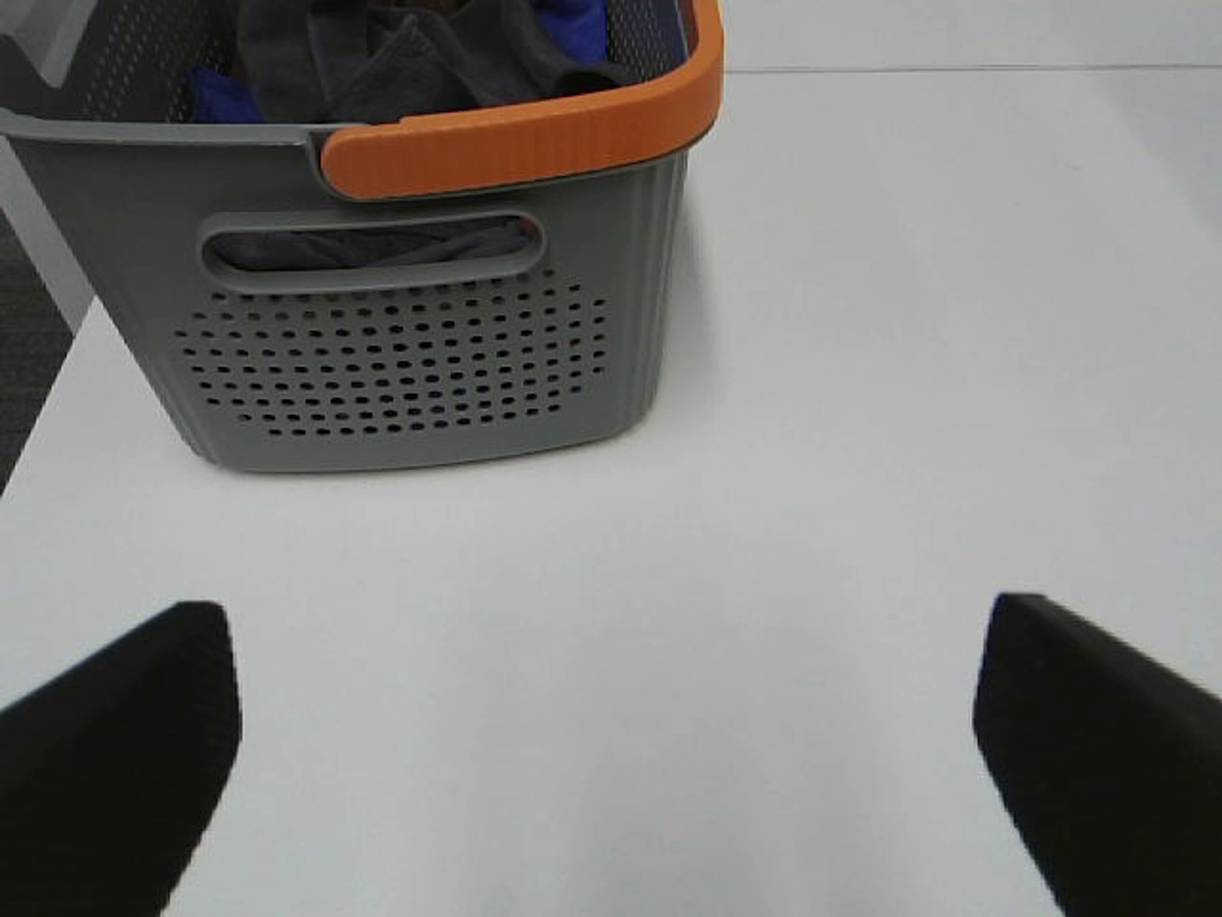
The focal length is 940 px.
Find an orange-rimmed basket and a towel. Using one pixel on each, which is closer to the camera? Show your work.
Orange-rimmed basket: pixel (516, 159), depth ≈ 31.1 cm
Towel: pixel (390, 69), depth ≈ 46.0 cm
Compare the depths: 31.1 < 46.0
Closer to the camera: orange-rimmed basket
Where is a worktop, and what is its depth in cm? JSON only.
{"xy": [858, 383], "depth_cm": 49.4}
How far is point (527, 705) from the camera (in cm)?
37.6
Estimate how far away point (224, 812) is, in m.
0.348
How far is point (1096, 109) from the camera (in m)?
0.674
